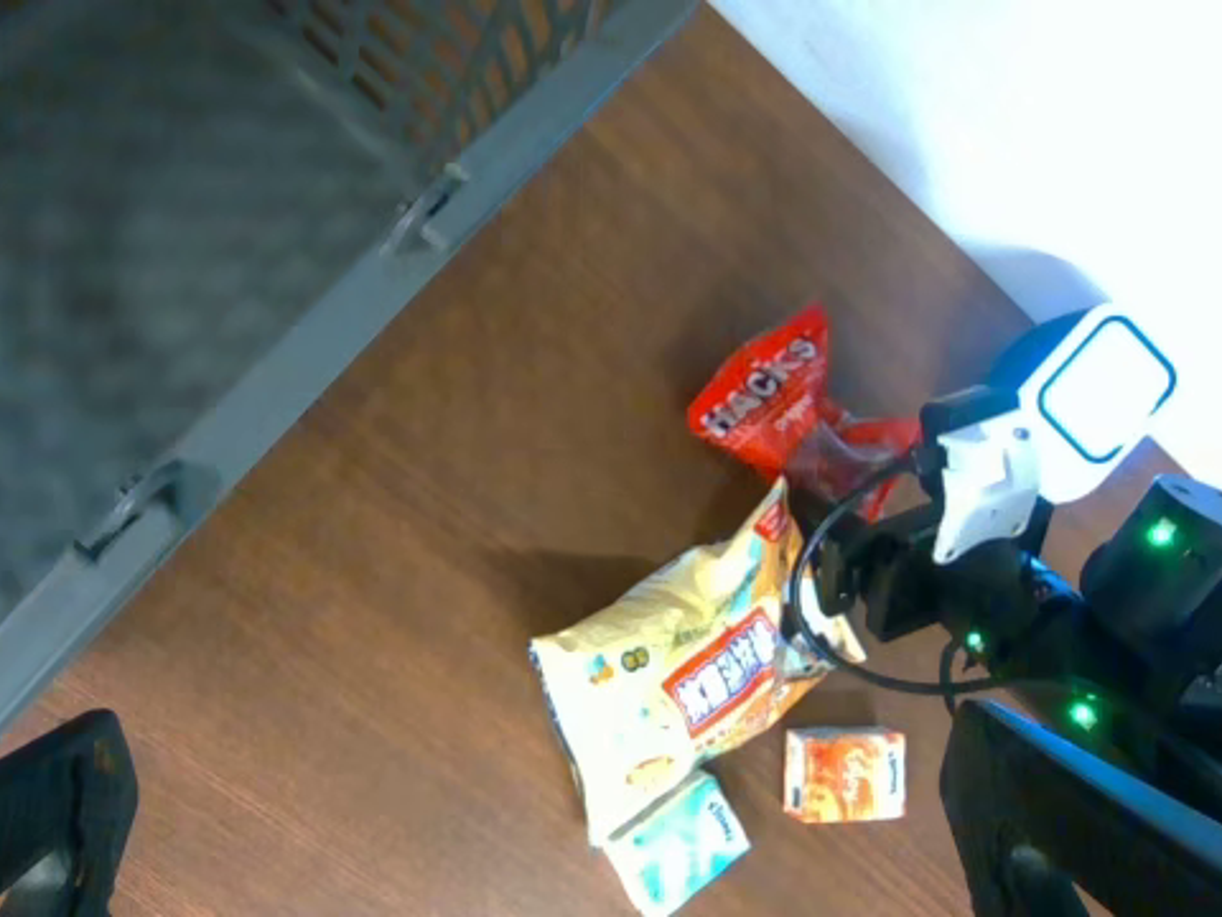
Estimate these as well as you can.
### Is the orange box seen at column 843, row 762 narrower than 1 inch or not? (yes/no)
No.

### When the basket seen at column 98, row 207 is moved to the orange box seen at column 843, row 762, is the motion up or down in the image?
down

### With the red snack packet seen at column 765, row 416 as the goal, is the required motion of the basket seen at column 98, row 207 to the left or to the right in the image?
right

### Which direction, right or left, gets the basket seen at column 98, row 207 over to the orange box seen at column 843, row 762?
right

